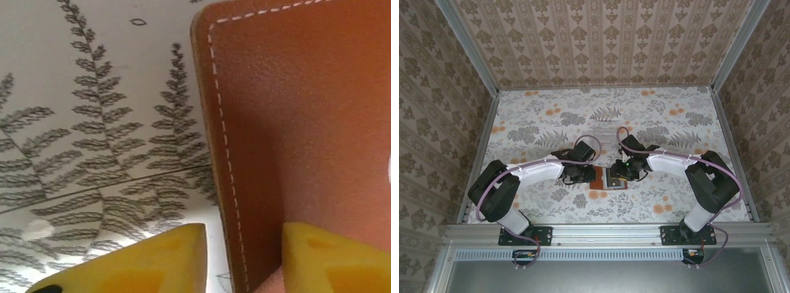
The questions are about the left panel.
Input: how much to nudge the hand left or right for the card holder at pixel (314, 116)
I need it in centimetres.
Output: Lining my fingers up with the card holder at pixel (314, 116) takes a sideways move of 1.7 cm right.
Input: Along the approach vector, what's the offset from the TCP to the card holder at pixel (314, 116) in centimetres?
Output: The approach-axis offset between the TCP and the card holder at pixel (314, 116) is 1.4 cm.
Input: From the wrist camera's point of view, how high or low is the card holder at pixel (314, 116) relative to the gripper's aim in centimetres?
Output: To bring the jaws onto the card holder at pixel (314, 116) vertically in the wrist view, the gripper should travel 2.6 cm up.
